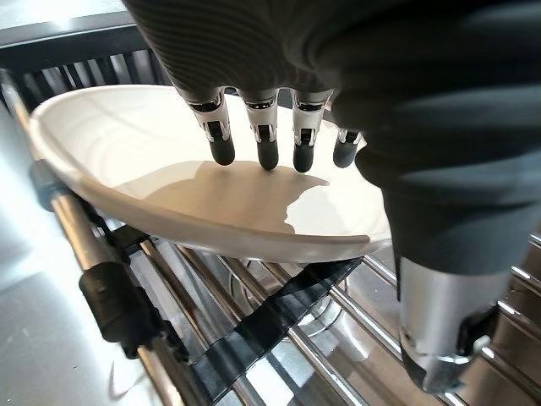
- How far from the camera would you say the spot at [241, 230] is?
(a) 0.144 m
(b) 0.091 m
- (b) 0.091 m
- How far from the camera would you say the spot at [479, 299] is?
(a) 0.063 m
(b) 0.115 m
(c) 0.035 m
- (a) 0.063 m
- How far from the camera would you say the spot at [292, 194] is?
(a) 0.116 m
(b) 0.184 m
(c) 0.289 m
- (b) 0.184 m
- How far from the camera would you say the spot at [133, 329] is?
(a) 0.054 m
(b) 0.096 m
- (b) 0.096 m
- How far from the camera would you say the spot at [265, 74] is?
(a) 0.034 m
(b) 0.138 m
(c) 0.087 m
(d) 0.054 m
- (c) 0.087 m
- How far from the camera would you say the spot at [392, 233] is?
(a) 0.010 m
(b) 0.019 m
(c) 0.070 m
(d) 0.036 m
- (c) 0.070 m
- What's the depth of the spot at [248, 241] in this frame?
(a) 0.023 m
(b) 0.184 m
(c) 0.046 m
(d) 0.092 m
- (d) 0.092 m
